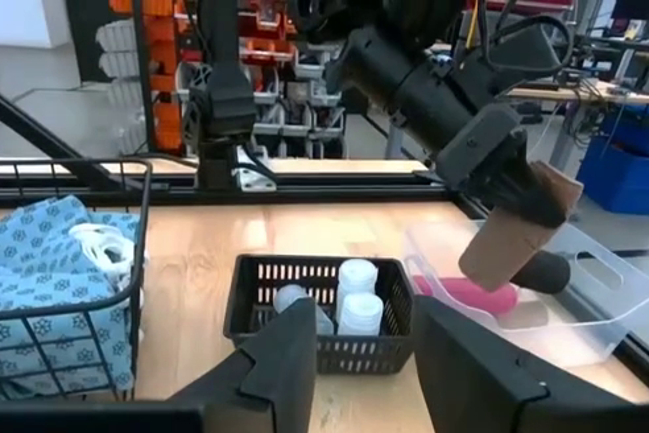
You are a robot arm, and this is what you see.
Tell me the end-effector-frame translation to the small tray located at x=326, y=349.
0.7 cm left / 13.4 cm down / 17.7 cm forward.
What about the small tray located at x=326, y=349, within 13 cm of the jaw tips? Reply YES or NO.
NO.
